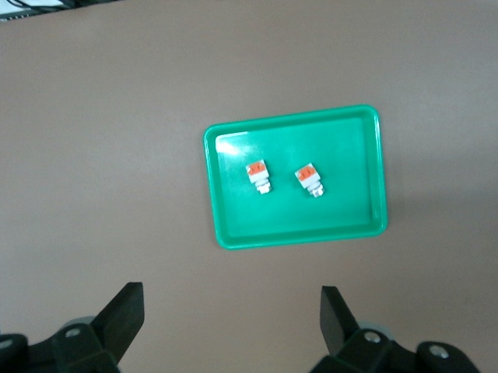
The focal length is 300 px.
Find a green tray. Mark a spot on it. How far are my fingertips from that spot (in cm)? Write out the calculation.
Where the fingertips would meet: pixel (232, 303), depth ~ 16.4 cm
Green tray: pixel (334, 139), depth ~ 59.5 cm
Ahead = object depth - fingertip depth = 59.5 - 16.4 = 43.1 cm
Right of the fingertips ~ 17.5 cm
Down from the fingertips ~ -16.2 cm
Straight-line distance = sqrt(ahead**2 + right**2 + down**2) = sqrt(43.1**2 + 17.5**2 + (-16.2)**2) = 49.3 cm
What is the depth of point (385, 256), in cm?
61.3
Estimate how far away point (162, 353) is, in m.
0.674
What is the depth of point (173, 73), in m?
0.604
